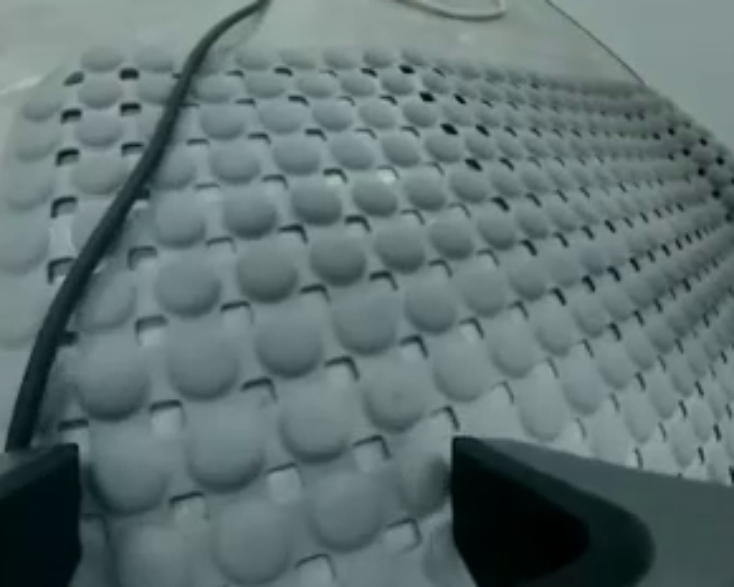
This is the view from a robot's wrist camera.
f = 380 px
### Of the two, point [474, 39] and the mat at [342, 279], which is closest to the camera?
The mat at [342, 279] is closer.

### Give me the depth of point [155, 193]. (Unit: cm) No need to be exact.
It's 13 centimeters away.

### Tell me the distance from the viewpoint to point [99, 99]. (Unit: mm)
The camera is 140 millimeters from point [99, 99].

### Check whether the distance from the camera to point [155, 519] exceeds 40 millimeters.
Yes.

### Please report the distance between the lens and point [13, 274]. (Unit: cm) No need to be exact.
About 10 centimeters from the camera.

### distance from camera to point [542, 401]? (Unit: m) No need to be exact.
0.15 meters, roughly.

